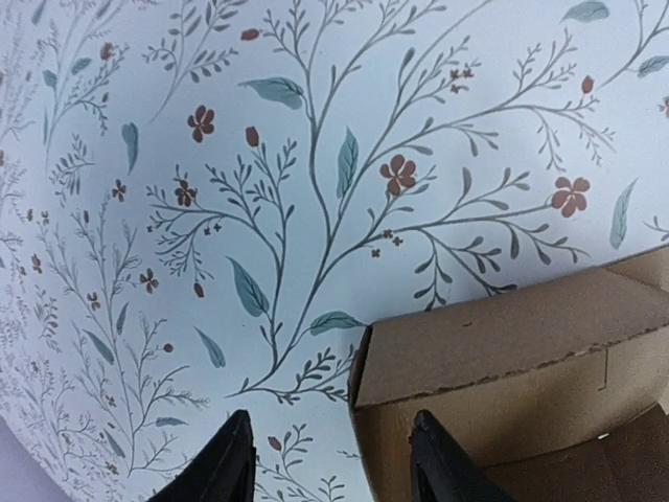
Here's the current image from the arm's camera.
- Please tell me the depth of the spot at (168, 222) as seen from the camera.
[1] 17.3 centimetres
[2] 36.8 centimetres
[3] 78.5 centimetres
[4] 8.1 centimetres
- 1
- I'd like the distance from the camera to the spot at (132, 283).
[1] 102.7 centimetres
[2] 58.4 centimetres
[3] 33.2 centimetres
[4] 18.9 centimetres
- 4
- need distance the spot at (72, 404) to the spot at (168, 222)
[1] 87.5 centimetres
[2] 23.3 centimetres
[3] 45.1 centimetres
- 2
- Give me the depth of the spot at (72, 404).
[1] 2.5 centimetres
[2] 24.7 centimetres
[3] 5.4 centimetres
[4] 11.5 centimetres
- 2
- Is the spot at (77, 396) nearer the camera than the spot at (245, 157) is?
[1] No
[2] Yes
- 1
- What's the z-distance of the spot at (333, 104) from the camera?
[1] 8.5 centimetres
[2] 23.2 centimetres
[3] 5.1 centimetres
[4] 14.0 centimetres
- 4
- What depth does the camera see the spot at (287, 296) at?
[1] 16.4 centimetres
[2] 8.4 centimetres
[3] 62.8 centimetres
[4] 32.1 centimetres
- 1
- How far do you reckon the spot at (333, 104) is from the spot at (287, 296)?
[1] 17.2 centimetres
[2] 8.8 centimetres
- 2
